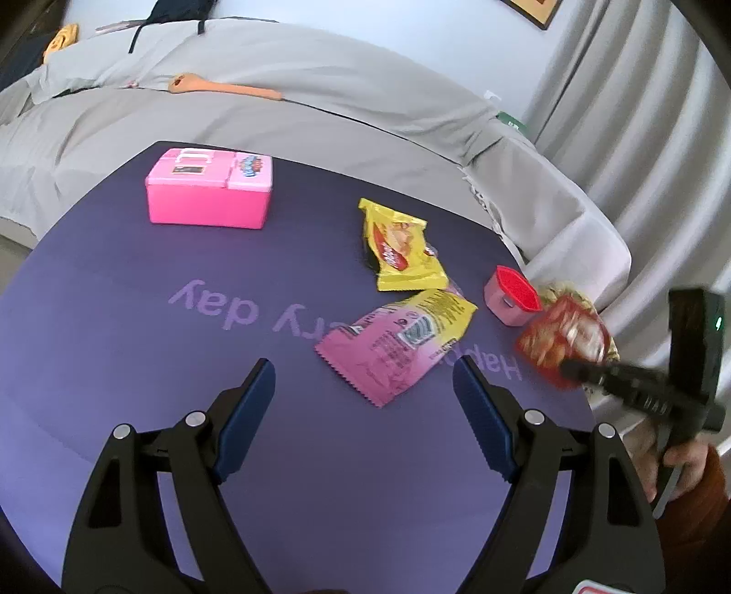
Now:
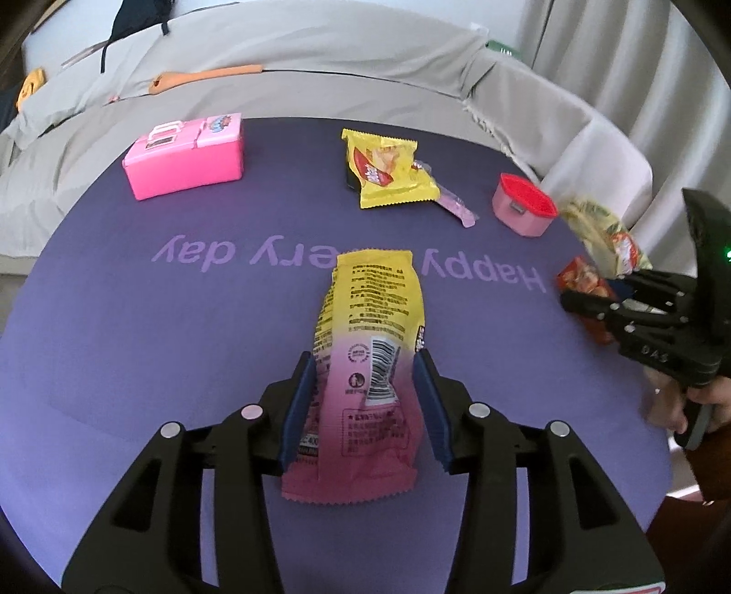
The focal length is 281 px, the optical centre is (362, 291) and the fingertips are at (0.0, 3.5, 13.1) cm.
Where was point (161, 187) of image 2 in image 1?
[180, 217]
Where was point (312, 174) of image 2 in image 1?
[330, 241]
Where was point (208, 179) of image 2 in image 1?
[229, 221]
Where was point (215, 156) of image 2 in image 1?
[242, 201]
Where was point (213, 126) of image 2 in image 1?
[244, 168]
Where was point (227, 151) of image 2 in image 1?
[256, 200]
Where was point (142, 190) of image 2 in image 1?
[159, 214]
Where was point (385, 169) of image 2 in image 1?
[399, 250]
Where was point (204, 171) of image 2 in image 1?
[227, 212]
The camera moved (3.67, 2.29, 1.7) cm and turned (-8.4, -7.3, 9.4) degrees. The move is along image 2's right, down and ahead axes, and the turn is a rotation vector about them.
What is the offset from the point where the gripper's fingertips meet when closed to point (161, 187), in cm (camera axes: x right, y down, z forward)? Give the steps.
Match in image 1: (180, 217)
Lens distortion: too large to triangulate
Depth by eye ≈ 18.7 cm
Right of the camera ≈ -17.6 cm
Down from the camera ≈ -9.1 cm
Offset = (right, down, depth) - fingertips = (-17.6, -9.1, 18.7) - (0.0, 3.5, 13.1) = (-17.6, -12.6, 5.6) cm
If I closed now, would that point be between the fingertips? no
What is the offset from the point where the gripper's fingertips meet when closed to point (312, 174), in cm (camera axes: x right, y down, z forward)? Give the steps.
Match in image 1: (330, 241)
Lens distortion: too large to triangulate
Depth by eye ≈ 23.5 cm
Right of the camera ≈ -4.5 cm
Down from the camera ≈ -10.5 cm
Offset = (right, down, depth) - fingertips = (-4.5, -10.5, 23.5) - (0.0, 3.5, 13.1) = (-4.5, -14.0, 10.4) cm
If I closed now, would that point be between the fingertips? no
